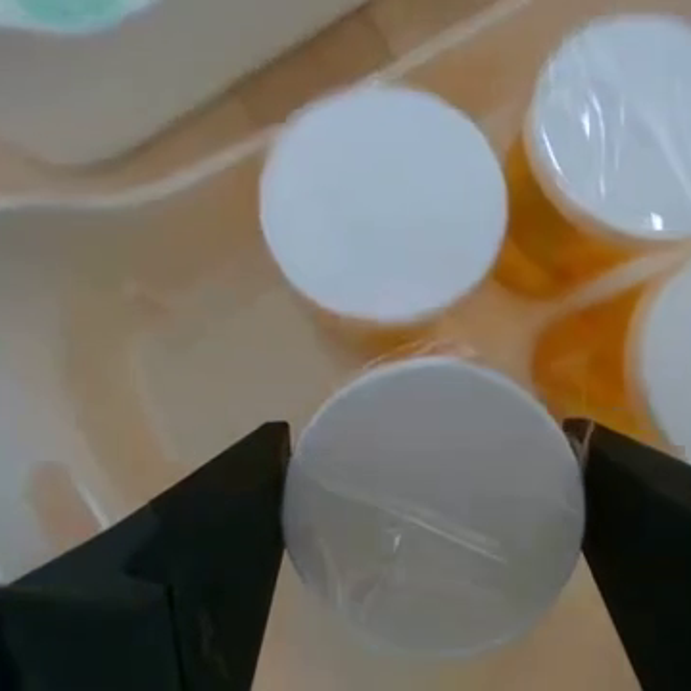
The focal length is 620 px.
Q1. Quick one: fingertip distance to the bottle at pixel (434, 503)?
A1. ~2.5cm.

